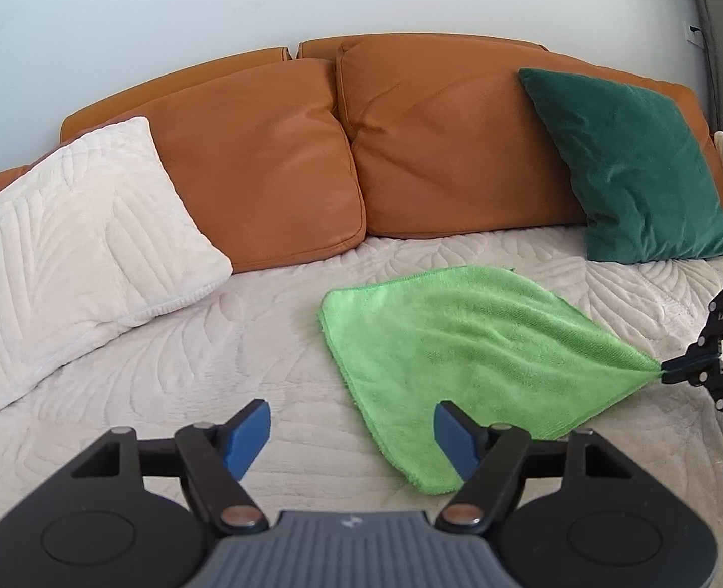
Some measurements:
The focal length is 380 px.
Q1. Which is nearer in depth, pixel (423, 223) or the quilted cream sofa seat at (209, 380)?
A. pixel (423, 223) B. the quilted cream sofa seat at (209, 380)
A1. B

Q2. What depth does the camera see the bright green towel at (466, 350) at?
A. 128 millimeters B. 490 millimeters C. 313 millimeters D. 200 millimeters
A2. C

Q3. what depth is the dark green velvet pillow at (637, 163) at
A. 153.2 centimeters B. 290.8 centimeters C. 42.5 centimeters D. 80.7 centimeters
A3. C

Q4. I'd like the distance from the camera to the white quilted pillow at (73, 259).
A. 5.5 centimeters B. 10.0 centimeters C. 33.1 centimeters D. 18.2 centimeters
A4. C

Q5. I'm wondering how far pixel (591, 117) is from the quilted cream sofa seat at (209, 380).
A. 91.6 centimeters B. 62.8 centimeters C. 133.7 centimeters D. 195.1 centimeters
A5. B

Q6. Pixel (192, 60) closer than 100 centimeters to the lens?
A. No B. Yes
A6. B

